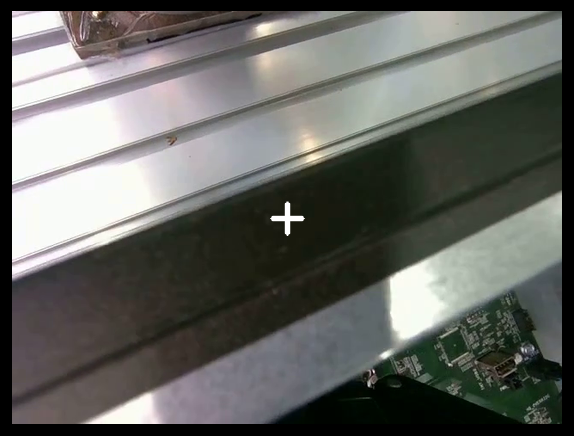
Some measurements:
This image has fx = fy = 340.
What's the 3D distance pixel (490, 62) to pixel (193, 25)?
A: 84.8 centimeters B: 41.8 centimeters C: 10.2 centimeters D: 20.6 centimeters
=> D
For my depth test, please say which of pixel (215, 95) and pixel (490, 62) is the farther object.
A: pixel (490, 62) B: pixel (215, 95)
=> A
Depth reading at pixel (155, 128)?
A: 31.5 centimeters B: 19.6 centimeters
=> B
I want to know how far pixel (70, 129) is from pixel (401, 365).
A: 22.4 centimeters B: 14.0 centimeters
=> A
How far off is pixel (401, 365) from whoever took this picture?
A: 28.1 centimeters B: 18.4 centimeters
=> B
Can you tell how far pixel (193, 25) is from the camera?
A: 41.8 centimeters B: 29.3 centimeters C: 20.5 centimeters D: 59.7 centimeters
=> C
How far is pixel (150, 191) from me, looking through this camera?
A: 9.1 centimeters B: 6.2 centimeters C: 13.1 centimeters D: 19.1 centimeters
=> D
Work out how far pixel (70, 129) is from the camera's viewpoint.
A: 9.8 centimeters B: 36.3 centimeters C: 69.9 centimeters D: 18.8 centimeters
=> D
